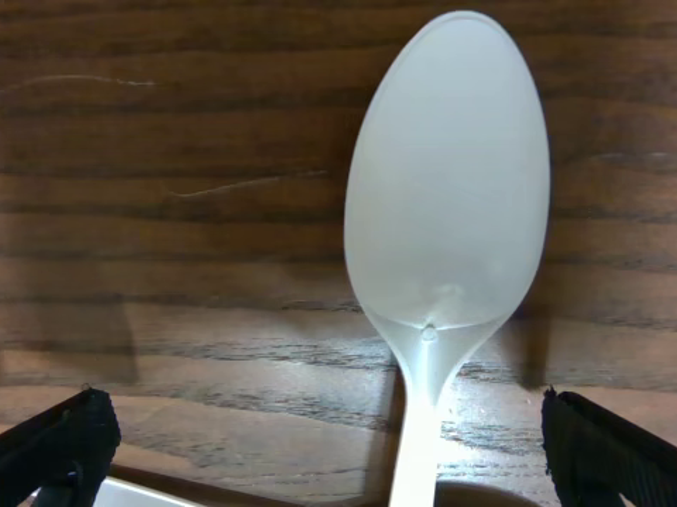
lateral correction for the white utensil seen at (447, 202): Right
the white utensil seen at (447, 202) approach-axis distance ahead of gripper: 11 millimeters
